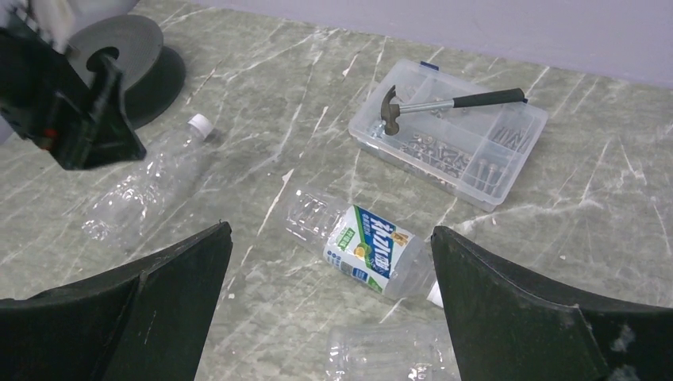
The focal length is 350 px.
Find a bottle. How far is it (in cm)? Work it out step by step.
Position in the image: (377, 253)
Edges: (350, 275), (380, 217)
Size in the image = sqrt((380 - 350)**2 + (275 - 217)**2) = 65 px
Physical size ~ 6.5 cm
Distance = focal length * physical size / size in the image = 350 * 6.5 / 65 = 35.0 cm
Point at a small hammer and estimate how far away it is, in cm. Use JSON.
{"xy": [510, 95], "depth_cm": 40.3}
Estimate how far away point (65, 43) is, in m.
0.263
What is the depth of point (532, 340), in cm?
6.9
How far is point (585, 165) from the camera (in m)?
0.408
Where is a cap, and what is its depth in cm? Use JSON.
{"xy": [199, 122], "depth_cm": 51.9}
